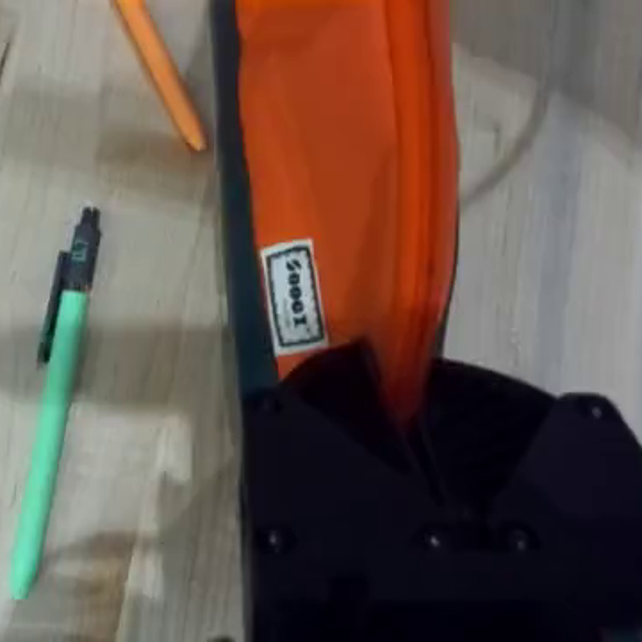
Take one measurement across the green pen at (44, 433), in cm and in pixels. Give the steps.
True size ≈ 14.7 cm
Edges: (16, 598), (84, 208)
Apparent size = √((84 - 16)² + (598 - 208)²) = 396 px
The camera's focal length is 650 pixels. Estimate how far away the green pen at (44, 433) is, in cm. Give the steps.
Depth = focal length × true size / apparent size = 650 × 14.7 / 396 = 24.1 cm
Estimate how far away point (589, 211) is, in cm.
28.3
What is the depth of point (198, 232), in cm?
26.3
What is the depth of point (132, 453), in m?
0.249
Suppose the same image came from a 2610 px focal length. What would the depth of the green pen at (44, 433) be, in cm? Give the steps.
Depth = focal length × true size / apparent size = 2610 × 14.7 / 396 = 96.9 cm
